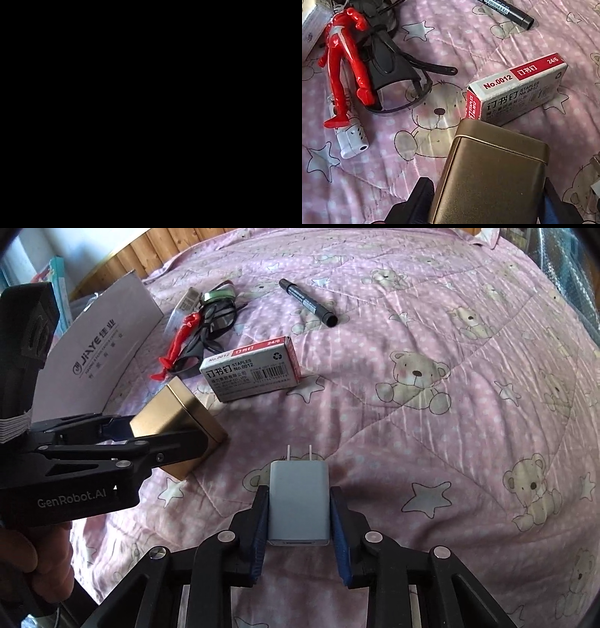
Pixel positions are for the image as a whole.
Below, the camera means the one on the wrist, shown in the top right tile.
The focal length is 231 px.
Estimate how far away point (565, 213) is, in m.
0.084
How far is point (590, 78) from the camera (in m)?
0.200
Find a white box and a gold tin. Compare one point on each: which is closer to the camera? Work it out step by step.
White box: at (305, 18), depth ≈ 12.5 cm
Gold tin: at (495, 180), depth ≈ 9.5 cm
Depths: 9.5 < 12.5
Answer: gold tin
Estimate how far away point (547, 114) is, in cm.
17.2
